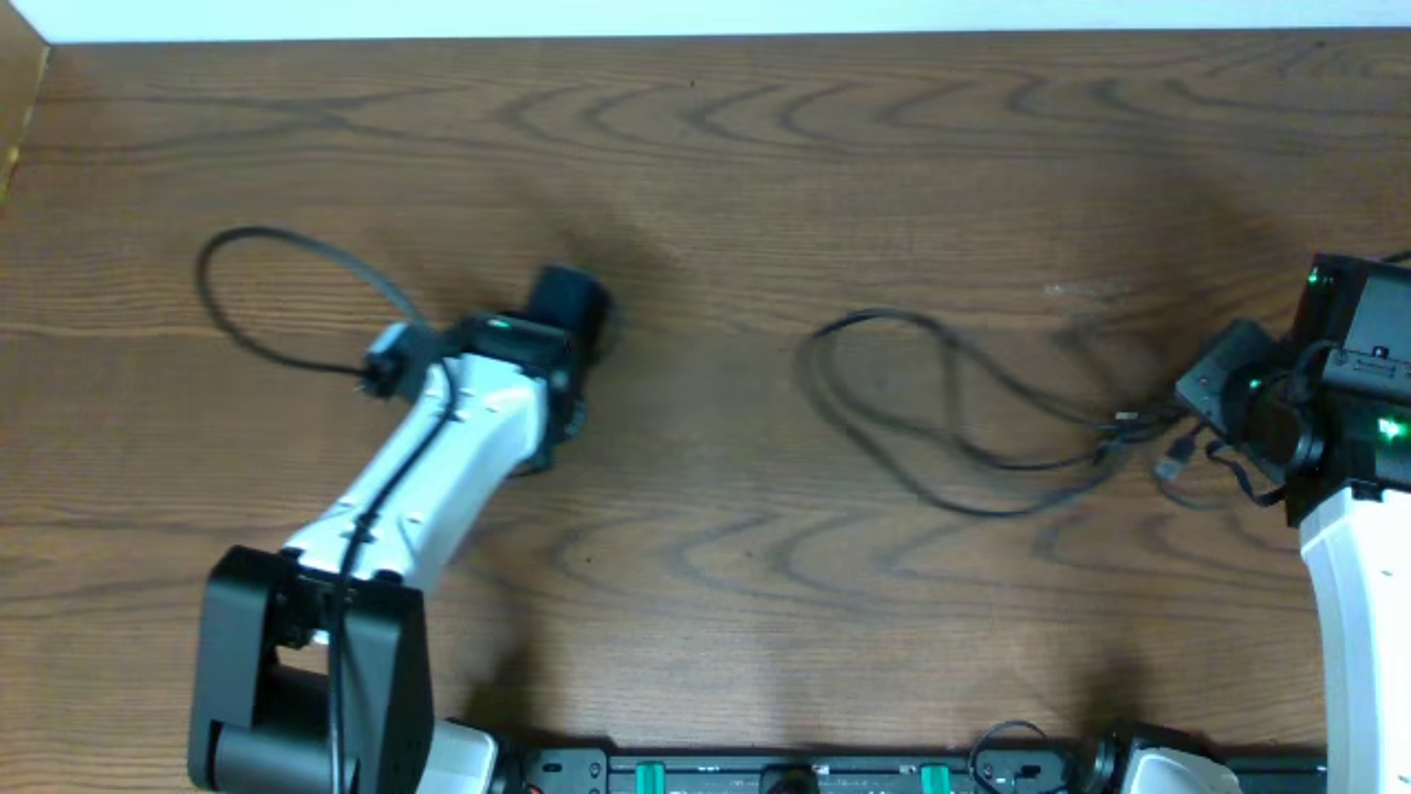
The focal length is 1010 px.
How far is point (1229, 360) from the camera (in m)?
0.67
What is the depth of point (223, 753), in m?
0.45
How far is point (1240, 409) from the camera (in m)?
0.64
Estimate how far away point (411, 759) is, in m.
0.47
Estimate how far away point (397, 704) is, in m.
0.44
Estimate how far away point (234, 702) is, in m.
0.44
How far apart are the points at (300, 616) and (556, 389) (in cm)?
20.3
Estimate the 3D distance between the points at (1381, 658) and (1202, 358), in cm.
26.8
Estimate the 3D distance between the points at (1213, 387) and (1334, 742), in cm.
27.2
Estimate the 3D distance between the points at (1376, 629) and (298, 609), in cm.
49.1
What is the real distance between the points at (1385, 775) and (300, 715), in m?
0.47
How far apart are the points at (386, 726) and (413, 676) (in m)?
0.03
